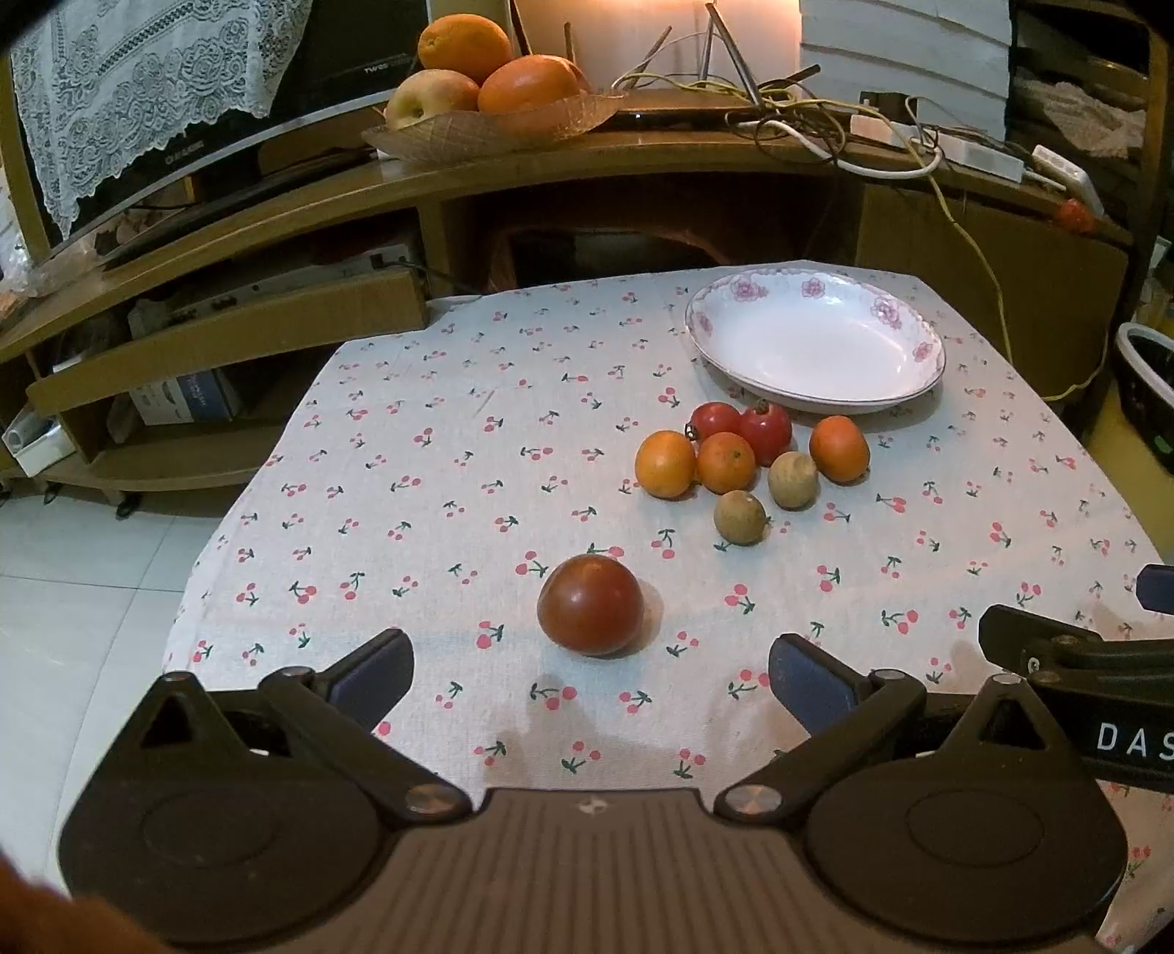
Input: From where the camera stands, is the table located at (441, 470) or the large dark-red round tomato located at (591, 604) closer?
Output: large dark-red round tomato
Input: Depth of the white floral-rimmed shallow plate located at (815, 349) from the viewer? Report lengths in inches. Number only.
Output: 14.0
